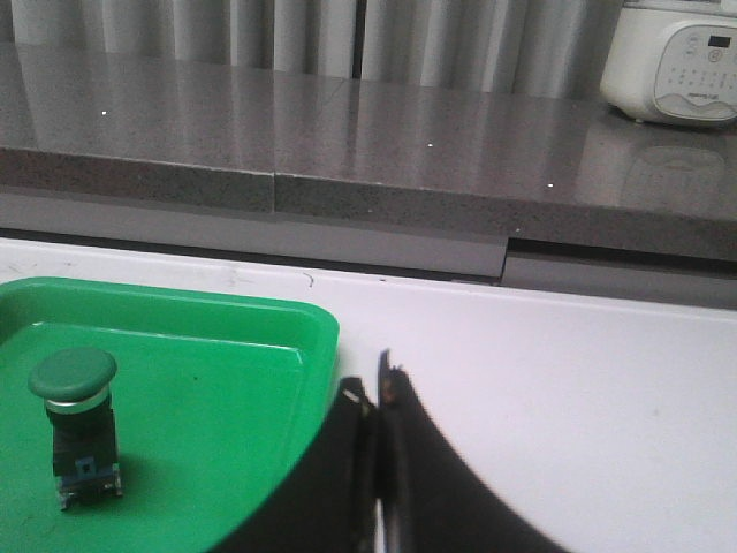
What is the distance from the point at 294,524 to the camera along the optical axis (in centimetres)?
6.6

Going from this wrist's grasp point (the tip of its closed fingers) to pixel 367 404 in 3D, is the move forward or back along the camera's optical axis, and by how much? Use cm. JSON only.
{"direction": "back", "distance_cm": 1.8}

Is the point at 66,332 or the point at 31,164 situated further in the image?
the point at 31,164

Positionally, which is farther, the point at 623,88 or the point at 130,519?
the point at 623,88

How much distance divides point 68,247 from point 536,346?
0.45 meters

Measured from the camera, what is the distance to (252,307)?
0.43 meters

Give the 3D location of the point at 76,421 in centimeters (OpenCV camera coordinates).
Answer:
(-13.7, 7.5, 27.2)

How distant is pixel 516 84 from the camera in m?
1.12

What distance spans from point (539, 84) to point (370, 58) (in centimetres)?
33.4

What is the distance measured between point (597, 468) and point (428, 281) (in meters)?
0.24

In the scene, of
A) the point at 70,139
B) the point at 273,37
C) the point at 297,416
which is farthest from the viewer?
the point at 273,37

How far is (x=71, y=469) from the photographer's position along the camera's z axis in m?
0.28

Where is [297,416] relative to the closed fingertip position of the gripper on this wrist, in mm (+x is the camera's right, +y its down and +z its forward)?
(-43, 58, 219)

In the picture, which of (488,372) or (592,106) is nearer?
(488,372)

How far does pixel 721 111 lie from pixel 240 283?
75.5cm

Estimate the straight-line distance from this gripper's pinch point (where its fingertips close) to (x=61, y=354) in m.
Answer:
0.23

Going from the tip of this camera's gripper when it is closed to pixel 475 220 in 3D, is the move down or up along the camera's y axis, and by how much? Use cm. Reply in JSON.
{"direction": "up", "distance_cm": 7.1}

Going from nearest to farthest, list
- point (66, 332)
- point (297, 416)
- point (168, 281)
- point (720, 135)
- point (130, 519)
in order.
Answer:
point (130, 519), point (297, 416), point (66, 332), point (168, 281), point (720, 135)

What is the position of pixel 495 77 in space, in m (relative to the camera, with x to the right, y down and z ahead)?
(0.247, -0.350, 1.075)

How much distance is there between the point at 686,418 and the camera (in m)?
0.40

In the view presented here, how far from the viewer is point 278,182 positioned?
0.52 m

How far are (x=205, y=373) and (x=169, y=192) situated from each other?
0.675ft

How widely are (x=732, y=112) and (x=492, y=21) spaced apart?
0.43 meters

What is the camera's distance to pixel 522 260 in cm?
55.5

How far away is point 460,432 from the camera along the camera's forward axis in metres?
0.37

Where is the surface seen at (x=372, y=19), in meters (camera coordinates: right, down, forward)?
(0.014, -0.447, 1.045)

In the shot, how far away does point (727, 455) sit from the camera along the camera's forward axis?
14.62 inches
